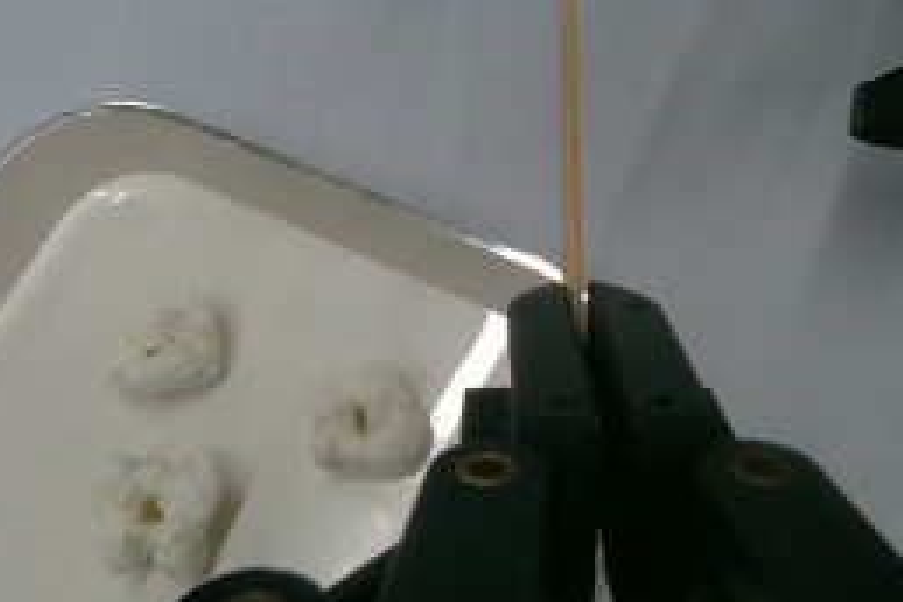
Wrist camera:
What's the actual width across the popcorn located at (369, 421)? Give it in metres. ~0.023m.
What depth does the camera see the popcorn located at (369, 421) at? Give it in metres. ~0.148m.
